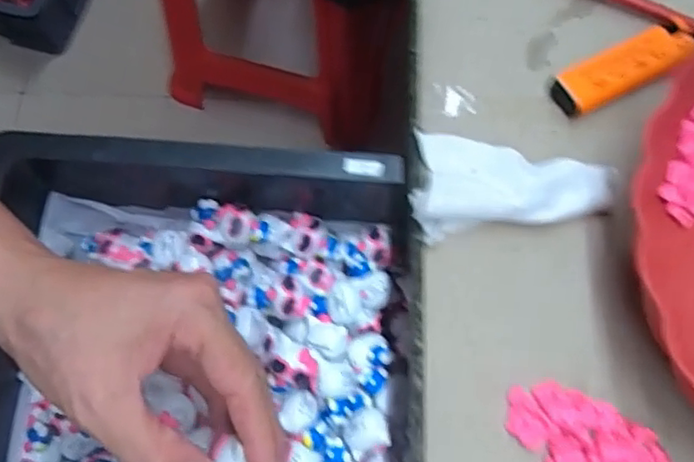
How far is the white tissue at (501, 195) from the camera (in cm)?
29.6
